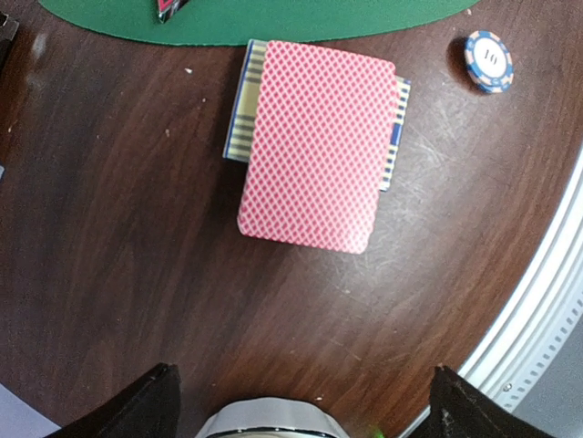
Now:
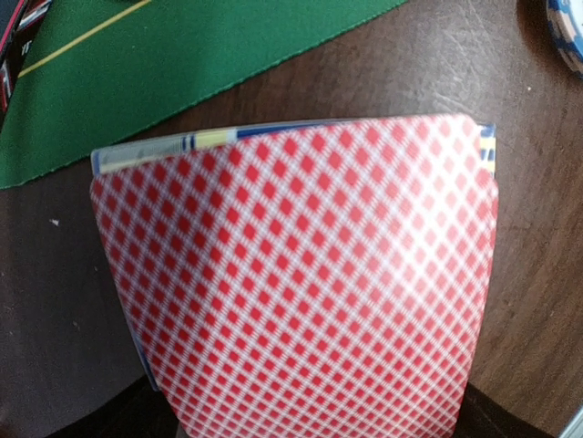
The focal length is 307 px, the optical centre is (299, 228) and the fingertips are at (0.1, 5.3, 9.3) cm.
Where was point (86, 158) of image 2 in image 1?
[226, 46]
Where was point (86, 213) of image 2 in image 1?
[210, 72]
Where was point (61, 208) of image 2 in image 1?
[196, 65]
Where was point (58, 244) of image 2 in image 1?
[185, 82]
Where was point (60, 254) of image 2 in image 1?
[182, 87]
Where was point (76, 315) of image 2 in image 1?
[172, 124]
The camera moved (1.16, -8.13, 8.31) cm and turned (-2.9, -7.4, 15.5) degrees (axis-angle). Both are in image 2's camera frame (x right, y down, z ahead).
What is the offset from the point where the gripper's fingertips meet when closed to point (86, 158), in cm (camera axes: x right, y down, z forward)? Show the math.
In image 1: (226, 46)
Lens distortion: large, but it mostly cancels out here
Without the rotation = (226, 46) rotated by (2.9, 7.4, -15.5) degrees = (217, 52)
Parallax in x = 217 - 86 = 131 px
Pixels from centre = 217 - 299 = -82 px
Depth = (focal length × move right - pixels from centre × move ahead) / parallax = (307 × 1.16 - (-82) × 8.31) / 131 = (356.12 - (-681.42)) / 131 = 1037.54 / 131 = 7.9 cm
Right of the camera ≈ -6.7 cm
Down from the camera ≈ -2.2 cm
Offset = (right, down, depth) - fingertips = (-6.7, -2.2, 7.9) - (0.1, 5.3, 9.3) = (-6.8, -7.5, -1.4) cm
Between the fingers? no
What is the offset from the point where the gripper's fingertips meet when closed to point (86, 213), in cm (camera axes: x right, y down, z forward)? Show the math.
In image 1: (210, 72)
Lens distortion: too large to triangulate
Estimated depth ≈ 7.8 cm
Right of the camera ≈ -6.5 cm
Down from the camera ≈ -0.4 cm
Offset = (right, down, depth) - fingertips = (-6.5, -0.4, 7.8) - (0.1, 5.3, 9.3) = (-6.6, -5.7, -1.5) cm
Between the fingers? no
